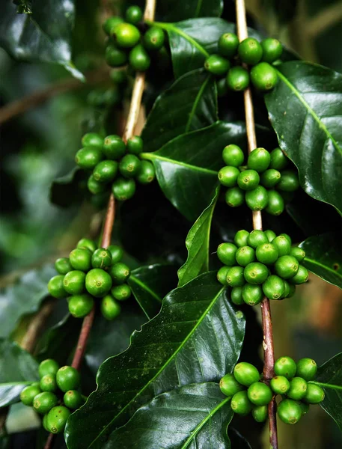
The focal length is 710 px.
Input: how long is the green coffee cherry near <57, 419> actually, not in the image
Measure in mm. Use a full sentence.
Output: Measured along its longest side, the green coffee cherry near <57, 419> is about 15 millimeters.
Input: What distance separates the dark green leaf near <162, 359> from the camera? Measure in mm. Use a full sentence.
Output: From the viewpoint of this photo, the dark green leaf near <162, 359> is 375 millimeters away.
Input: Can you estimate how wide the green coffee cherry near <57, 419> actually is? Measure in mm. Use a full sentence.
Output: Width-wise, the green coffee cherry near <57, 419> comes in at 11 millimeters.
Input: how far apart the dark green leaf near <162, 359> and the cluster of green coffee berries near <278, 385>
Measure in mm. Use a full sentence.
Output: Measured in 3D, the distance from the dark green leaf near <162, 359> to the cluster of green coffee berries near <278, 385> is 64 millimeters.
